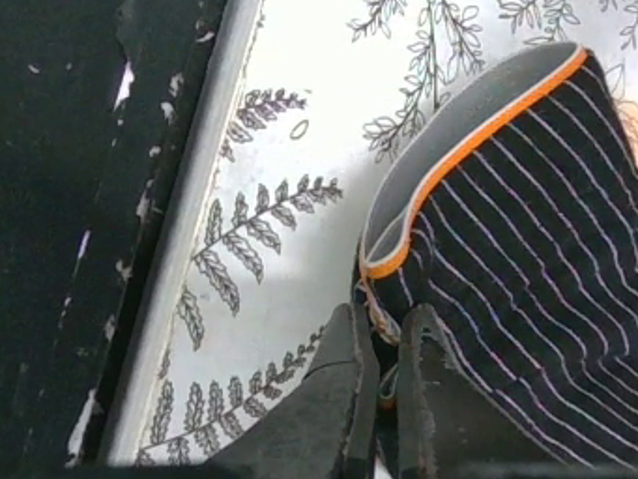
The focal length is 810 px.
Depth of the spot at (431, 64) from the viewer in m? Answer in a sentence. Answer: The distance from the camera to the spot at (431, 64) is 0.182 m.
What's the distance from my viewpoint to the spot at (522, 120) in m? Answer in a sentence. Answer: In this image, the depth of the spot at (522, 120) is roughly 0.158 m.
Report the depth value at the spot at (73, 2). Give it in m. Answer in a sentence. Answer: In camera coordinates, the spot at (73, 2) has a depth of 0.139 m.
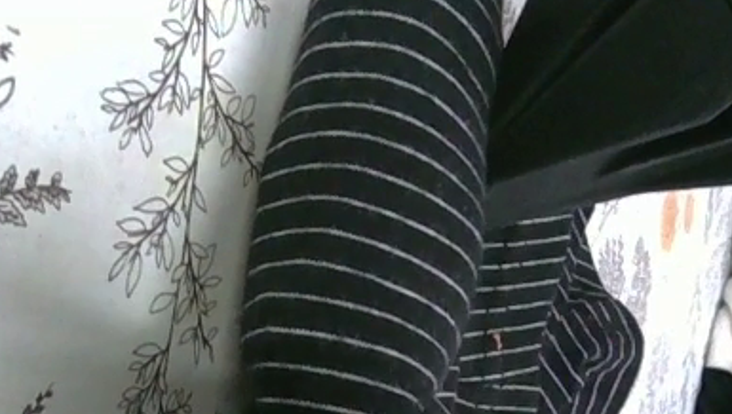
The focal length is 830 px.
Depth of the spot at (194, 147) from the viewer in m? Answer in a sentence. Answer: The distance from the camera to the spot at (194, 147) is 0.133 m.
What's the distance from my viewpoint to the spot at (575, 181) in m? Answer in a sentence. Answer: In this image, the depth of the spot at (575, 181) is roughly 0.158 m.
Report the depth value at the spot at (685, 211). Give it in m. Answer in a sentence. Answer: In camera coordinates, the spot at (685, 211) has a depth of 0.413 m.
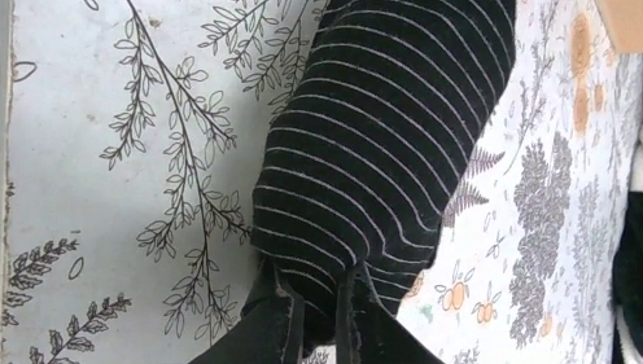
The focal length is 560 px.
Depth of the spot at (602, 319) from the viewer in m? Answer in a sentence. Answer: The distance from the camera to the spot at (602, 319) is 0.452 m.
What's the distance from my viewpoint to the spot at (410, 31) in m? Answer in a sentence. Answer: In this image, the depth of the spot at (410, 31) is roughly 0.137 m.
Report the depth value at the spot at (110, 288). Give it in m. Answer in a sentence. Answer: In camera coordinates, the spot at (110, 288) has a depth of 0.129 m.
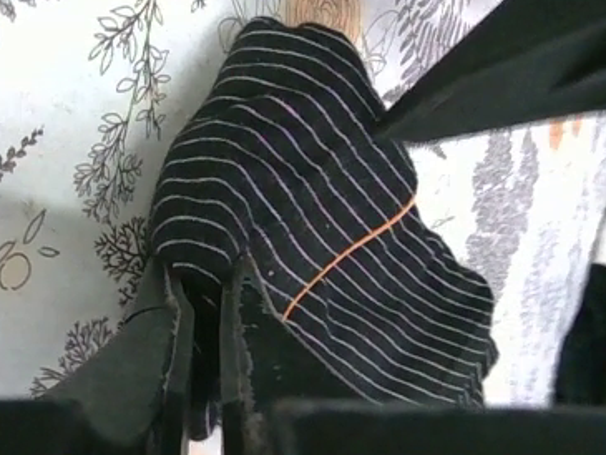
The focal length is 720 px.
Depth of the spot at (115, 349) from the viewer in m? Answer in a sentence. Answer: The distance from the camera to the spot at (115, 349) is 0.094 m.
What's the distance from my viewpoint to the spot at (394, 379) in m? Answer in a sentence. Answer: In this image, the depth of the spot at (394, 379) is roughly 0.211 m.
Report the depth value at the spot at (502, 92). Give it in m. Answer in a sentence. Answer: In camera coordinates, the spot at (502, 92) has a depth of 0.148 m.
